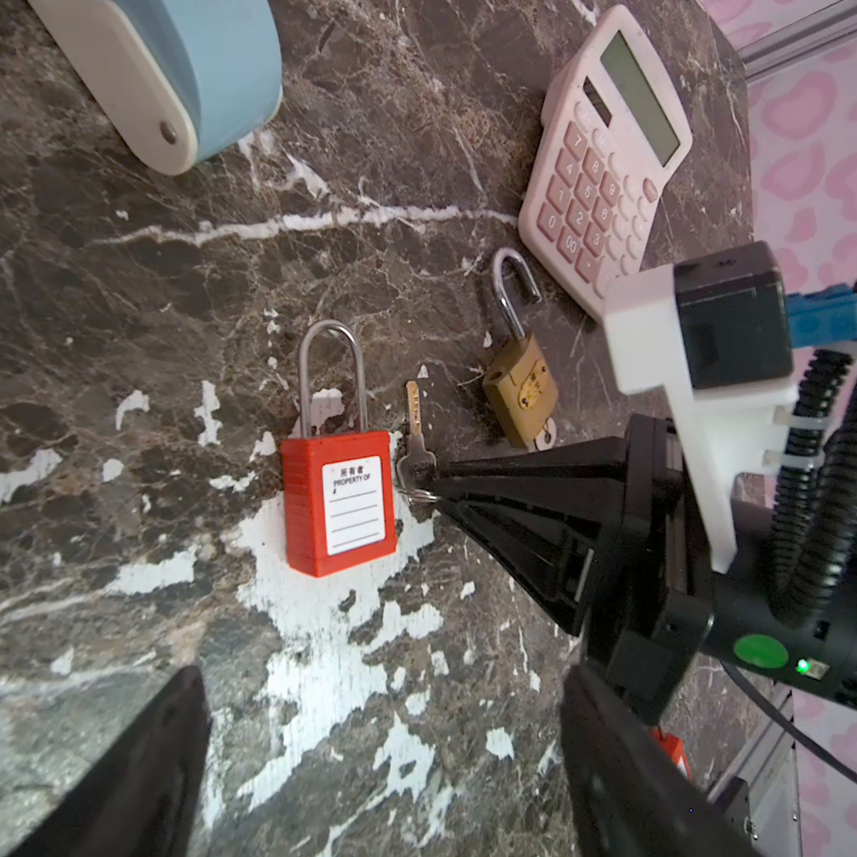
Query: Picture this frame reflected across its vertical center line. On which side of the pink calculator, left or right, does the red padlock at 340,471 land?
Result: right
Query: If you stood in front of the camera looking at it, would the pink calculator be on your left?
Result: yes
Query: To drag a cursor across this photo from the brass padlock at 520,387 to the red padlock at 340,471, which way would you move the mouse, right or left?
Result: left
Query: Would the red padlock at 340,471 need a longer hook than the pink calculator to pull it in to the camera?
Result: no
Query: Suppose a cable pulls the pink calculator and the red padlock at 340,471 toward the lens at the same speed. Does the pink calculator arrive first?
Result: no
